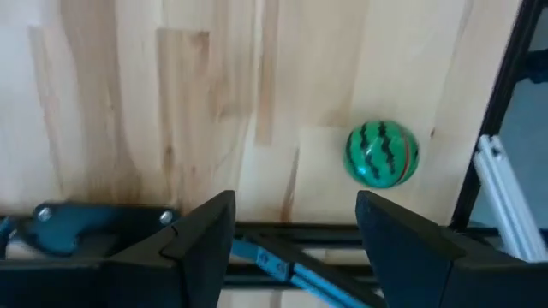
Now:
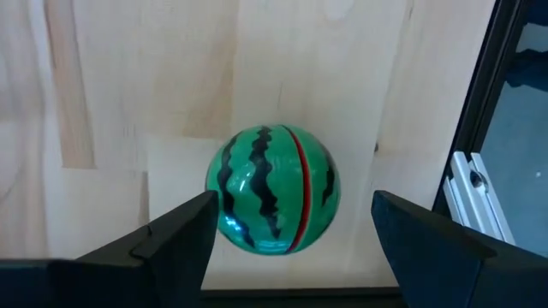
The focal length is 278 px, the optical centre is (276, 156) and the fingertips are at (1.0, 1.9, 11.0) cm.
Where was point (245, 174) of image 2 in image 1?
[378, 143]
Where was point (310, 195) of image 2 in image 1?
[409, 154]
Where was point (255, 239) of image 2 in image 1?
[380, 176]
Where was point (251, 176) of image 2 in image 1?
[381, 144]
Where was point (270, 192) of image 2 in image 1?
[390, 152]
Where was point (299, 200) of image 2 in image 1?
[404, 156]
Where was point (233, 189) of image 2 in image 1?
[371, 151]
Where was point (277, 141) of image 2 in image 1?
[390, 128]
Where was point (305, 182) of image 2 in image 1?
[407, 148]
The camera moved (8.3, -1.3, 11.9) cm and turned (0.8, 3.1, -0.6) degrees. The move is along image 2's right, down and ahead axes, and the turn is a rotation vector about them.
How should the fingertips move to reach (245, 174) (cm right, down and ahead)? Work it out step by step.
In image 1: (378, 143)
Lens distortion: small
Without the rotation = (378, 143) rotated by (-0.8, -3.1, 0.6) degrees = (361, 148)
Disparity in x = 361 - 245 = 116 px
Pixels from centre = 361 - 276 = 85 px
Depth = (focal length * move right - pixels from centre * move ahead) / disparity = (278 * 8.3 - 85 * 11.9) / 116 = (2307.4 - 1011.5) / 116 = 1295.9 / 116 = 11.2 cm
Right of the camera = (x - centre x) * depth / focal length = (245 - 276) * 11.2 / 278 = -1.2 cm
Down from the camera = (y - centre y) * depth / focal length = (174 - 156) * 11.2 / 278 = 0.7 cm
From the fingertips = (right, down, depth) - fingertips = (-1.2, 0.7, 11.2) - (1.0, 1.9, 11.0) = (-2.2, -1.2, 0.2) cm
Between the fingers? maybe
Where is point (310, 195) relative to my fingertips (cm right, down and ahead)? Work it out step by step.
In image 1: (409, 154)
Lens distortion: small
Without the rotation = (409, 154) rotated by (-0.8, -3.1, 0.6) degrees = (391, 159)
Disparity in x = 391 - 310 = 81 px
Pixels from centre = 391 - 276 = 115 px
Depth = (focal length * move right - pixels from centre * move ahead) / disparity = (278 * 8.3 - 115 * 11.9) / 81 = (2307.4 - 1368.5) / 81 = 938.9 / 81 = 11.6 cm
Right of the camera = (x - centre x) * depth / focal length = (310 - 276) * 11.6 / 278 = 1.4 cm
Down from the camera = (y - centre y) * depth / focal length = (195 - 156) * 11.6 / 278 = 1.6 cm
From the fingertips = (right, down, depth) - fingertips = (1.4, 1.6, 11.6) - (1.0, 1.9, 11.0) = (0.4, -0.3, 0.6) cm
Between the fingers? maybe
